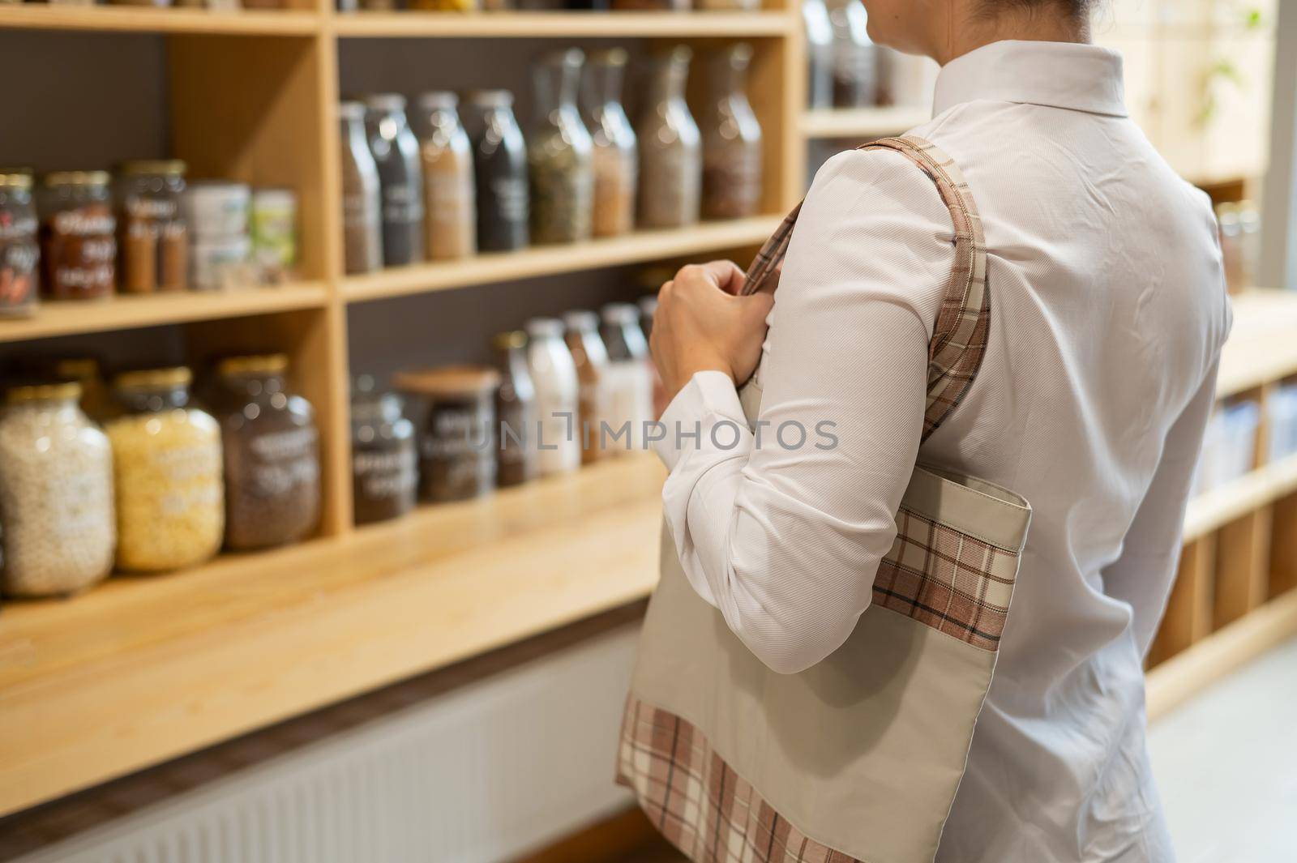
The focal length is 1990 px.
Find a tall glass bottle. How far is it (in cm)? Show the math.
Position in the image: (561, 151)
Edge pixels: (561, 51), (561, 240)
Size in pixels = 240 - 51 = 189 px
Real size ≈ 25.3 cm
Distance = focal length * real size / size in pixels = 1990 * 25.3 / 189 = 266.4 cm
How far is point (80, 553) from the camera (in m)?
2.19
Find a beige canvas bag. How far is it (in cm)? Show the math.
Position in the image: (866, 692)
Edge pixels: (747, 858), (976, 210)
Size in pixels = sqrt((976 - 747)^2 + (858 - 210)^2) = 687 px
Real size ≈ 55.1 cm
Distance = focal length * real size / size in pixels = 1990 * 55.1 / 687 = 159.6 cm
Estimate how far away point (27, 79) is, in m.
2.32
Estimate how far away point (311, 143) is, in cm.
235.1
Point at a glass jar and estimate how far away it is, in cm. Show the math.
Position in the image: (164, 473)
Edge pixels: (156, 369), (174, 566)
Size in pixels = sqrt((174 - 156)^2 + (566 - 369)^2) = 198 px
Real size ≈ 22.4 cm
Distance = focal length * real size / size in pixels = 1990 * 22.4 / 198 = 225.1 cm
